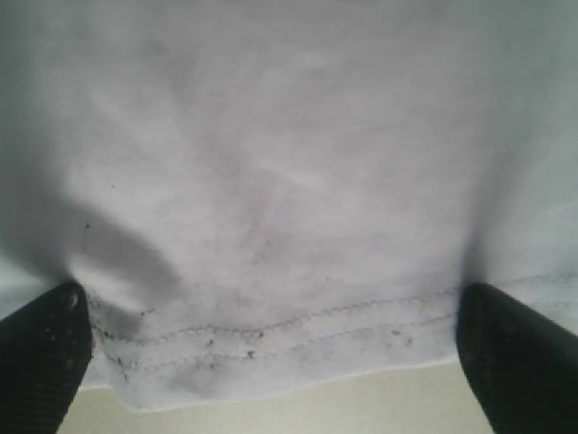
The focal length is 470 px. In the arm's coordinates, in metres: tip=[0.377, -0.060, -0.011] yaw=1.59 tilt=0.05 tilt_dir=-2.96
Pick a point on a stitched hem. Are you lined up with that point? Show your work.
Stitched hem: pixel (274, 343)
Where the gripper would land: (278, 310)
Error right in the image ~ 0.000 m
Error up in the image ~ -0.009 m
Image right, in the arm's axes = (cos(yaw), sin(yaw)) = (cos(1.59), sin(1.59)) = (-0.019, 1.000)
Image up, in the arm's axes = (-sin(yaw), cos(yaw)) = (-1.000, -0.019)
Move = error right * image right + error up * image up = 0.000 * (-0.019, 1.000) + (-0.009) * (-1.000, -0.019) = (0.009, 0.000) m
Goal = tip + move = (0.377, -0.060) + (0.009, 0.000) = (0.386, -0.060) m
Distance to move = sqrt(0.009**2 + 0.000**2) = 0.009 m
Lined up (within 0.02 m)? 0.009 < 0.02, so yes
